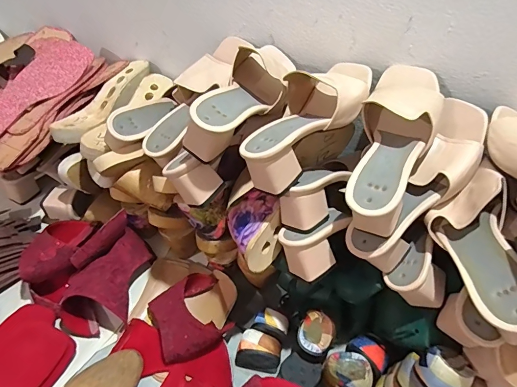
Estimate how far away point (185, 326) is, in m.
0.536
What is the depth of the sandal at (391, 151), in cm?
45.1
